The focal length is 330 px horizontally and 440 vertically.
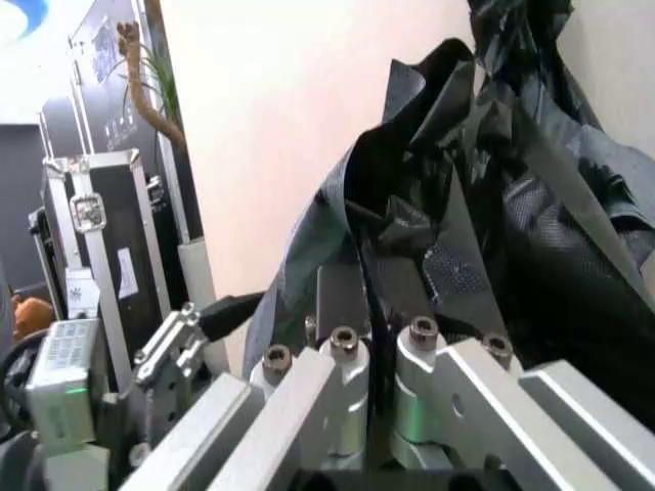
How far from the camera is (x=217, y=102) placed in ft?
2.031

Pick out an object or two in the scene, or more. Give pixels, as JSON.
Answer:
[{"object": "bag", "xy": [462, 235]}]

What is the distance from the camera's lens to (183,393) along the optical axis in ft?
0.875

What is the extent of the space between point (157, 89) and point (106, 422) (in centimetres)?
126.4

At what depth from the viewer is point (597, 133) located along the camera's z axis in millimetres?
245

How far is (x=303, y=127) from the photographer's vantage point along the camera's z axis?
0.506 metres

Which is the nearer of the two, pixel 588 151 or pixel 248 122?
pixel 588 151

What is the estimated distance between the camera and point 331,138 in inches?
18.87

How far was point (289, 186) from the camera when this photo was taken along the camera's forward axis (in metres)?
0.544

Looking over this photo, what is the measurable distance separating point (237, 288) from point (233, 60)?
32.2 centimetres

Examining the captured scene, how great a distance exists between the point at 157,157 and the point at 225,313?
1378mm

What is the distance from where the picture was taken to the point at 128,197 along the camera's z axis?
1071 mm

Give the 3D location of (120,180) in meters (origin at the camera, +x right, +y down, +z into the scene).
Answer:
(-0.647, -0.160, 1.058)

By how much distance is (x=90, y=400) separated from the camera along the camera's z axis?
0.193 m

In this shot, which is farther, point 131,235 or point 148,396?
point 131,235

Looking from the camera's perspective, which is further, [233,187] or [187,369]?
[233,187]

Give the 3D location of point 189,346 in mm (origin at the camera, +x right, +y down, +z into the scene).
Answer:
(-114, 63, 284)

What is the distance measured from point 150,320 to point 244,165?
70.3 cm
